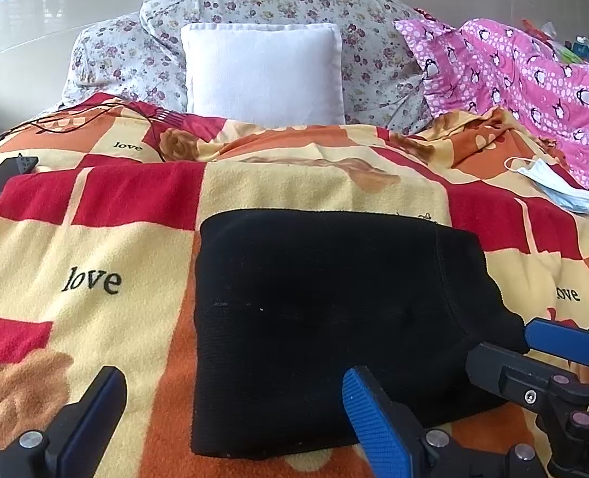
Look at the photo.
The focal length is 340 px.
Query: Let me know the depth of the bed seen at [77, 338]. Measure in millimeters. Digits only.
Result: 183
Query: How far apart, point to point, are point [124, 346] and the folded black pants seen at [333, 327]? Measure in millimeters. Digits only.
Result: 131
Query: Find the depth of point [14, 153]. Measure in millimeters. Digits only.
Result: 451
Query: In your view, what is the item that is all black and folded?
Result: It is a folded piece of black cloth that looks like a garment, possibly pants.
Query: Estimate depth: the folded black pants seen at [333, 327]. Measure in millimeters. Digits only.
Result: 171
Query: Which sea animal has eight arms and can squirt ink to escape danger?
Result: An octopus
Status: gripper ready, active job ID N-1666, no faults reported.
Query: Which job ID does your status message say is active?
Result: The active job ID is N-1666.
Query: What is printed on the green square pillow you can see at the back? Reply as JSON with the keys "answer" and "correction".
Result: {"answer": null, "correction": "The square pillow at the back is white, not green, and it looks plain with no print."}
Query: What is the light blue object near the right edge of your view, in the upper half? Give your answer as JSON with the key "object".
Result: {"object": "face mask"}
